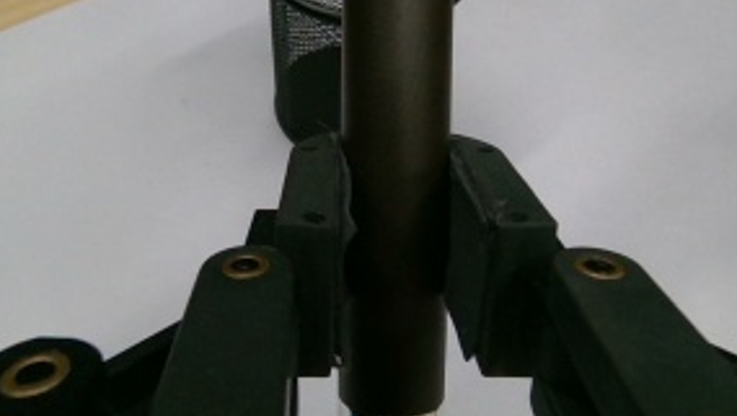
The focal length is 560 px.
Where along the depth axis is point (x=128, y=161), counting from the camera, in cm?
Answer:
28.0 cm
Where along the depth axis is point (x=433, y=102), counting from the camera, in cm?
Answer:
9.4 cm
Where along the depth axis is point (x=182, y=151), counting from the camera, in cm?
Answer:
28.6 cm
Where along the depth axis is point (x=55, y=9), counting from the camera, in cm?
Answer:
35.9 cm
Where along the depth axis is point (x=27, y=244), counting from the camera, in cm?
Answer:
25.3 cm
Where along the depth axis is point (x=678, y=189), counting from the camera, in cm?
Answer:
29.9 cm
